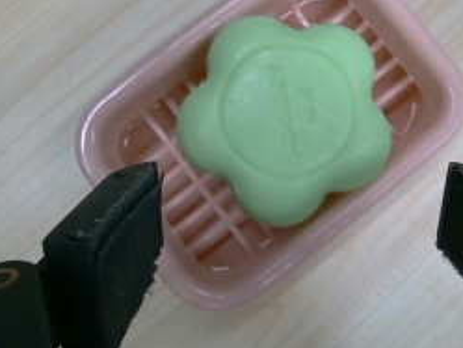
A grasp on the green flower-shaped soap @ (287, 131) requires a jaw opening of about 6.4 cm.
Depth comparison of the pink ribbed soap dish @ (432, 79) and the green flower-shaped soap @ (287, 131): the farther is the pink ribbed soap dish.
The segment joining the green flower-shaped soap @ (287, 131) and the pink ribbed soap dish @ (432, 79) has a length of 6.2 cm.
